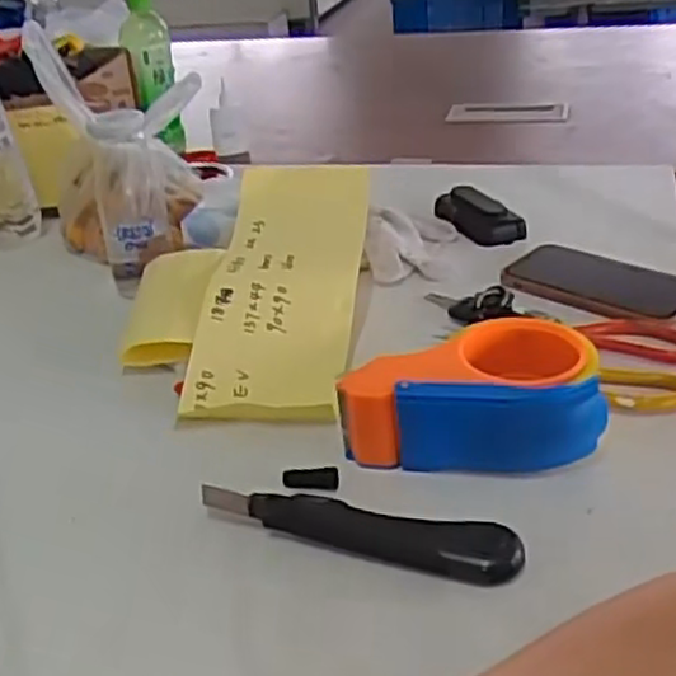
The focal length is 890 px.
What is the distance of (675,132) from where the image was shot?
1145 mm

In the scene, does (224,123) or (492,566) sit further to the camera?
(224,123)

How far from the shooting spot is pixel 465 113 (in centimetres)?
121.2

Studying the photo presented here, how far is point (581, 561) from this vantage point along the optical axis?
0.49m

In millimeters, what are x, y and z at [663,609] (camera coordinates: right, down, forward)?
(132, 110, 379)

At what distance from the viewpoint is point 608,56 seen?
4.613ft

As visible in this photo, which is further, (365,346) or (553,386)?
(365,346)

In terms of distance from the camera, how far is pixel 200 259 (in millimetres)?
731

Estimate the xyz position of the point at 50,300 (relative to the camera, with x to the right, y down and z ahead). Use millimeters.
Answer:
(-283, -37, 865)

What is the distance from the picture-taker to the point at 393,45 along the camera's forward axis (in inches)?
62.60

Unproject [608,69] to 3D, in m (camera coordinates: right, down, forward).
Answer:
(0.408, -0.407, 1.354)

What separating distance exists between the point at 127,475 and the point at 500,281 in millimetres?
352

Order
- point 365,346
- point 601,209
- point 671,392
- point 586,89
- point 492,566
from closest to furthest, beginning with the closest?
1. point 492,566
2. point 671,392
3. point 365,346
4. point 601,209
5. point 586,89

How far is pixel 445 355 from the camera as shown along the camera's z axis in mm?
566

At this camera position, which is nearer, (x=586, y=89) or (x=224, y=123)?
(x=224, y=123)

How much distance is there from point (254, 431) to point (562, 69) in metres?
0.99

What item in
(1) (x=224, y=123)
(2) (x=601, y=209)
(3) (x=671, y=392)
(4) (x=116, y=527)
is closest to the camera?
(4) (x=116, y=527)

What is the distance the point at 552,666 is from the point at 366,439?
0.22 meters

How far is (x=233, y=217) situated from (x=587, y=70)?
0.80 meters

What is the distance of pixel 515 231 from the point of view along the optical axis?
84.0cm

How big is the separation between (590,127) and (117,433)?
2.673 feet

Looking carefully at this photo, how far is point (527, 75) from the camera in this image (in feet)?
5.12

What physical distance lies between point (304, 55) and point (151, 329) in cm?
103.7
